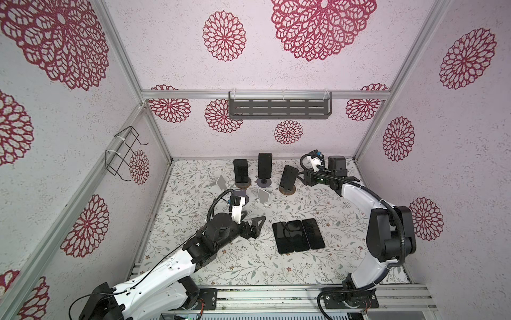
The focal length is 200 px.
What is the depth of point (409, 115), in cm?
86.9
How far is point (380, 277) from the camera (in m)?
0.577
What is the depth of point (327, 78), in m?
0.912
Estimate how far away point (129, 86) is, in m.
0.892
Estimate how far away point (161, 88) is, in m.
0.940
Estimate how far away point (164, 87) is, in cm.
93.5
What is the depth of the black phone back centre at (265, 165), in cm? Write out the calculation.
Edge pixels: (265, 152), (265, 178)
Physical size ~ 14.2 cm
Apparent size = 178 - 152 = 26 px
Depth = focal length * physical size / apparent size = 200 * 14.2 / 26 = 109.2 cm
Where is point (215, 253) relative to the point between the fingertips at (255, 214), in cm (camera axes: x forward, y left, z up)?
-18.1, 11.7, -7.8
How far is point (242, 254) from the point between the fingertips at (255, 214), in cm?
23.1
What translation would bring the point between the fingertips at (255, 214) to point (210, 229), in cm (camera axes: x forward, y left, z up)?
-20.4, 12.4, -0.2
